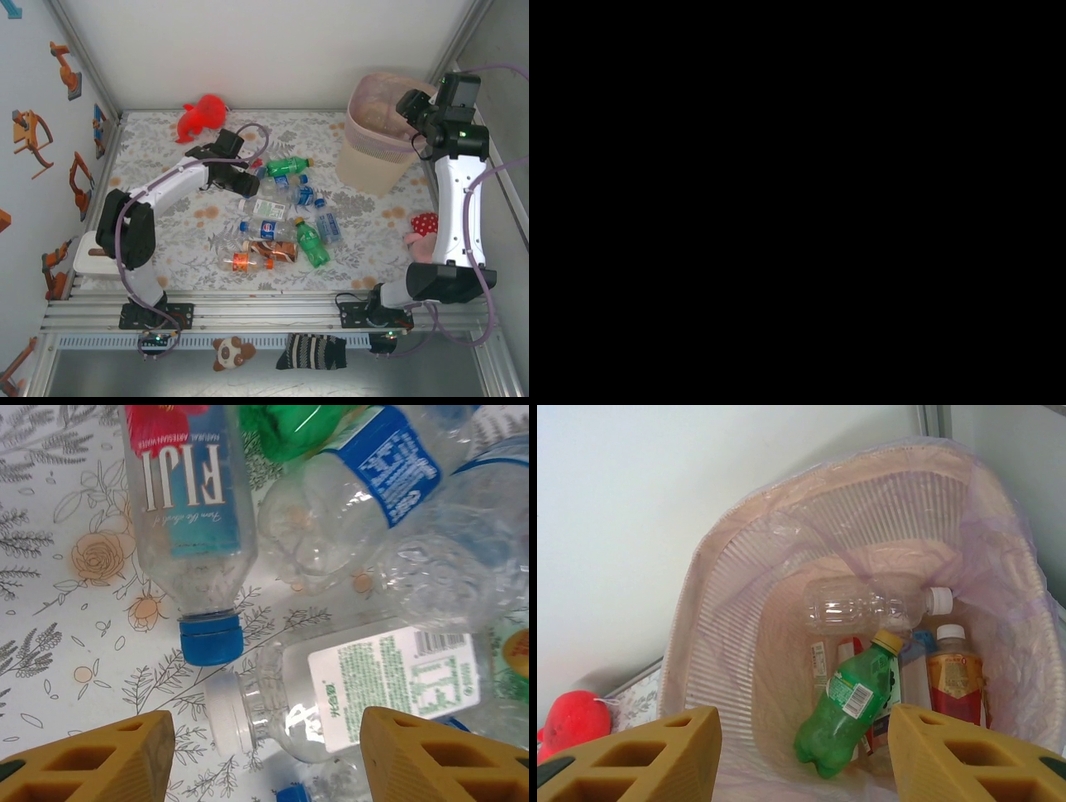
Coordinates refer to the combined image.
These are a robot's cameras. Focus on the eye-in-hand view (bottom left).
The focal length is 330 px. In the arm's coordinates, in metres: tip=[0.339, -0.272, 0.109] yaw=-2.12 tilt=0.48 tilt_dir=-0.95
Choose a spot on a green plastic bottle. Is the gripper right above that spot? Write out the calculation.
Green plastic bottle: pixel (285, 425)
Spot straight below the gripper: (238, 669)
Error right in the picture: about 0.023 m
Error up in the picture: about 0.121 m
Picture right, in the arm's axes = (cos(yaw), sin(yaw)) = (cos(-2.12), sin(-2.12)) = (-0.522, -0.853)
Picture up, in the arm's axes = (-sin(yaw), cos(yaw)) = (0.853, -0.522)
Move = error right * picture right + error up * picture up = 0.023 * (-0.522, -0.853) + 0.121 * (0.853, -0.522) = (0.091, -0.083) m
Goal = tip + move = (0.339, -0.272) + (0.091, -0.083) = (0.430, -0.355) m
Distance to move = sqrt(0.091^2 + (-0.083)^2) = 0.123 m
Lined up (within 0.02 m)? 0.123 >= 0.02, so no
